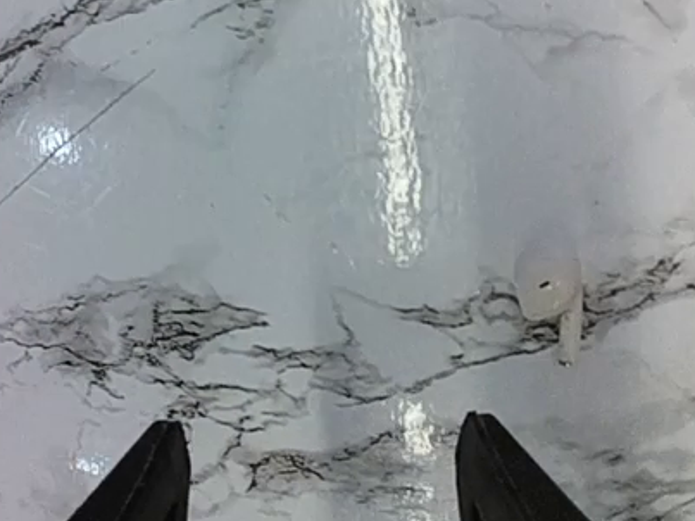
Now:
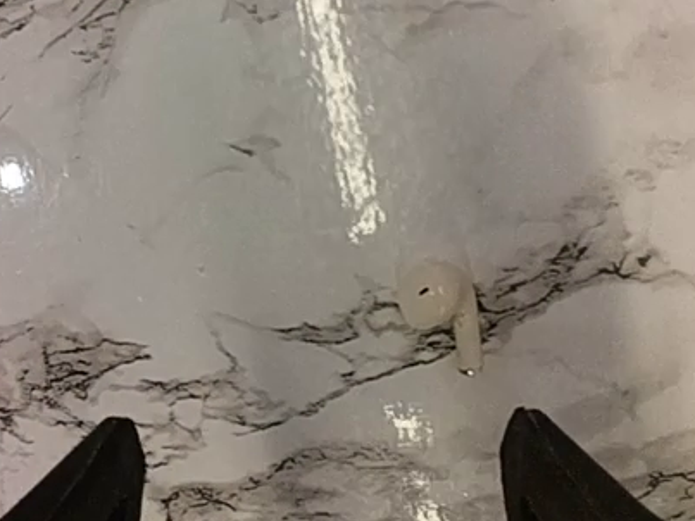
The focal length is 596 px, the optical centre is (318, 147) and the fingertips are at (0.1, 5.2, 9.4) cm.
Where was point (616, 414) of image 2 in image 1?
[683, 419]
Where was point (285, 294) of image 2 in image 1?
[411, 276]
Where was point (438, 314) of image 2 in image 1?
[552, 308]
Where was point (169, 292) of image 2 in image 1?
[297, 264]
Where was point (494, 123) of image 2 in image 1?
[614, 143]
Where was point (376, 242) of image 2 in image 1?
[500, 237]
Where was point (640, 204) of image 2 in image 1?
out of view
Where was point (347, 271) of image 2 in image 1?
[471, 261]
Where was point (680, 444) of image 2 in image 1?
out of view
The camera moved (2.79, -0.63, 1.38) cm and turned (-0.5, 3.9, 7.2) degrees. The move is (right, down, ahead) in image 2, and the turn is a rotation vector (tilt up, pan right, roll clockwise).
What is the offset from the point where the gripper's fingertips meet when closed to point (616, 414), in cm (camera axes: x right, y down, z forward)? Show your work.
Same point in image 1: (683, 419)
Lens distortion: too large to triangulate
Depth: about 13.5 cm
Right of the camera: about 8.0 cm
Down from the camera: about 7.2 cm
From the fingertips = (right, down, depth) - fingertips = (8.0, 7.2, 13.5) - (0.1, 5.2, 9.4) = (7.9, 2.0, 4.1) cm
Is that point where the fingertips would close? no
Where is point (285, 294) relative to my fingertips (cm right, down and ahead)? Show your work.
Same point in image 1: (411, 276)
Lens distortion: small
With the camera's turn undone = (411, 276) rotated by (0.5, -3.9, -7.2) degrees = (385, 259)
Parallax in x = 385 - 285 = 100 px
Pixels from centre = 385 - 318 = 67 px
Depth = (focal length * move right - pixels from centre * move ahead) / parallax = (596 * 2.79 - 67 * 1.38) / 100 = (1662.84 - 92.46) / 100 = 1570.38 / 100 = 15.7 cm
Right of the camera = (x - centre x) * depth / focal length = (285 - 318) * 15.7 / 596 = -0.9 cm
Down from the camera = (y - centre y) * depth / focal length = (294 - 147) * 15.7 / 596 = 3.9 cm
From the fingertips = (right, down, depth) - fingertips = (-0.9, 3.9, 15.7) - (0.1, 5.2, 9.4) = (-1.0, -1.3, 6.3) cm
Is that point where the fingertips would close? no
